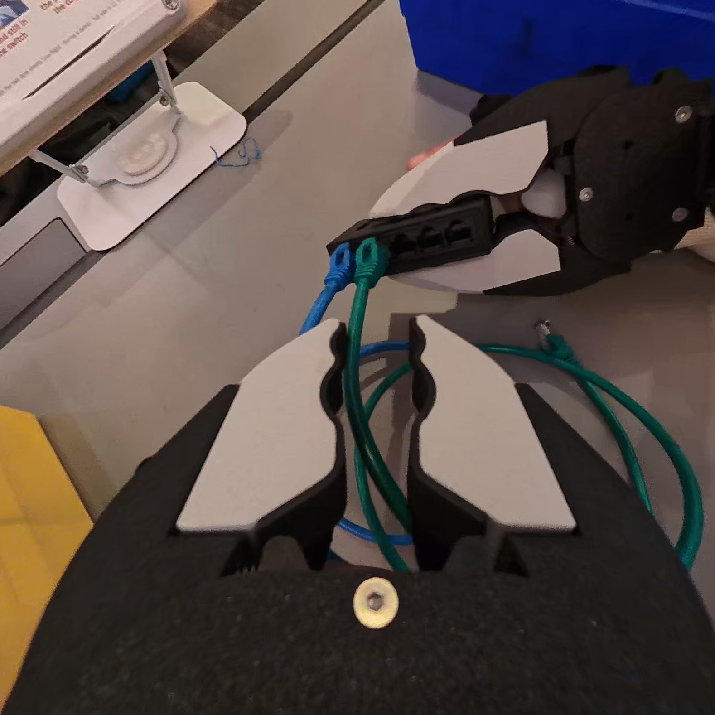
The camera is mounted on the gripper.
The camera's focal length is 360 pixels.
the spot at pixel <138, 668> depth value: 0.046 m
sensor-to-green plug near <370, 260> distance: 0.181 m
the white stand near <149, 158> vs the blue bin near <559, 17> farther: the white stand
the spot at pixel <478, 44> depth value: 0.300 m
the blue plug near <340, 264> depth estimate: 0.185 m
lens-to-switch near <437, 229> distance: 0.174 m
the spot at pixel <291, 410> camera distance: 0.087 m
